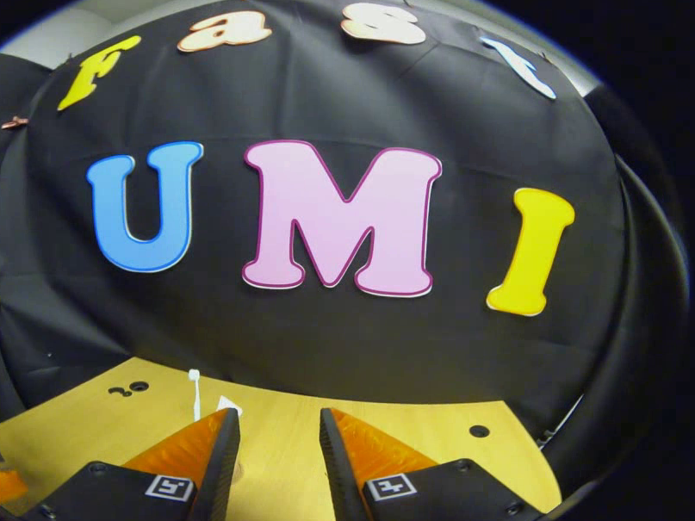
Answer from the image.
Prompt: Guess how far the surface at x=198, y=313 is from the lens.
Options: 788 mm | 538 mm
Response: 538 mm

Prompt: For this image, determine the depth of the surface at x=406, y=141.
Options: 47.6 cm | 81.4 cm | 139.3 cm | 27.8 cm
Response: 47.6 cm

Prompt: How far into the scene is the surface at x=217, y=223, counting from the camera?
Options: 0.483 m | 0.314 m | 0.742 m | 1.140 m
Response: 0.483 m

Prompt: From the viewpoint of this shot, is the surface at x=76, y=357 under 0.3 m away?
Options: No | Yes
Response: No

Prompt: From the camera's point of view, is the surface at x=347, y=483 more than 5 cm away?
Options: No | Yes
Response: Yes

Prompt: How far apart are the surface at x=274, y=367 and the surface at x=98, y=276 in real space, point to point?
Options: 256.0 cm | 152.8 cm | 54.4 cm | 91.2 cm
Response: 54.4 cm

